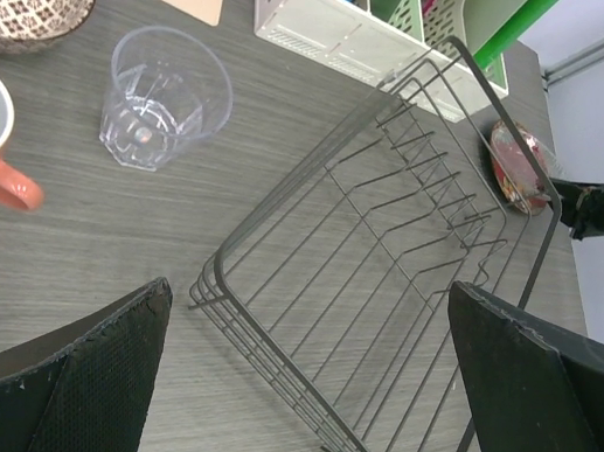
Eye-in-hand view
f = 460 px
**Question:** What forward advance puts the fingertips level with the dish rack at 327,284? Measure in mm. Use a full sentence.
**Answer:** The fingertips would come level with the dish rack at 327,284 after a forward move of 171 mm.

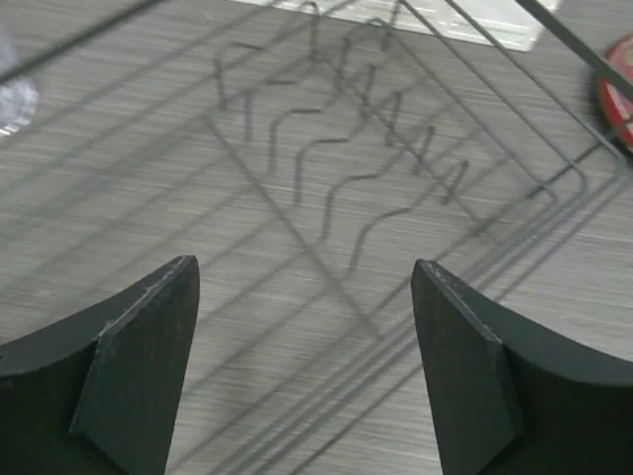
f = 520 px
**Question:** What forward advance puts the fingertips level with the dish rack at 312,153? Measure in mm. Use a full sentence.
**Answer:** The fingertips would come level with the dish rack at 312,153 after a forward move of 208 mm.

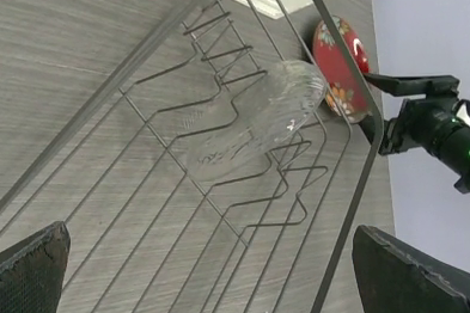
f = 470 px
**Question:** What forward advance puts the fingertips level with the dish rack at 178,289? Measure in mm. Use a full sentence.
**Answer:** The fingertips would come level with the dish rack at 178,289 after a forward move of 113 mm.

